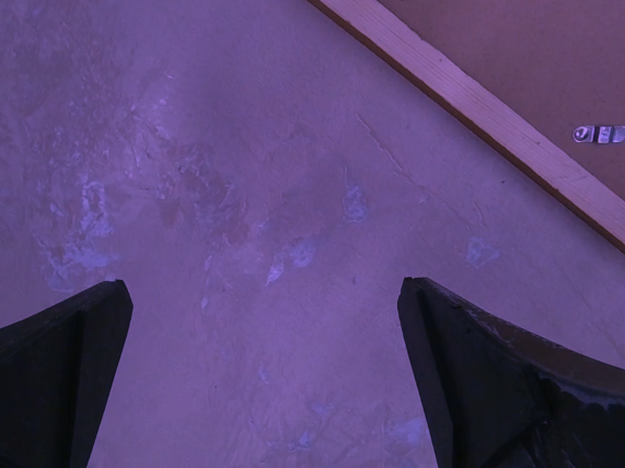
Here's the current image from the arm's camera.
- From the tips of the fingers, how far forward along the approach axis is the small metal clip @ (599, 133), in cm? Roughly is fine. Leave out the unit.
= 9
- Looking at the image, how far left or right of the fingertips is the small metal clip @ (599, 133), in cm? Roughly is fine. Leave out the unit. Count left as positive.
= -15
